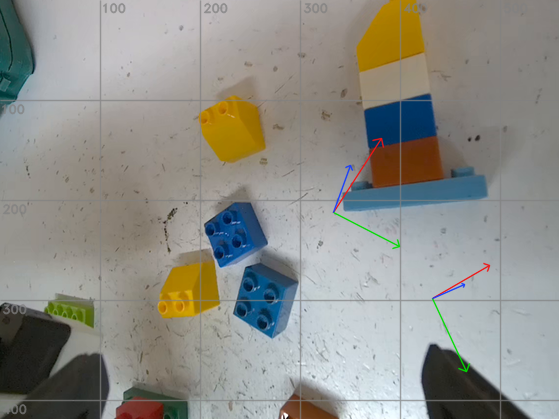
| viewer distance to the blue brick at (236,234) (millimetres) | 219 |
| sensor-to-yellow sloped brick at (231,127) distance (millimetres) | 221 |
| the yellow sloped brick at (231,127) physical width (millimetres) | 40 |
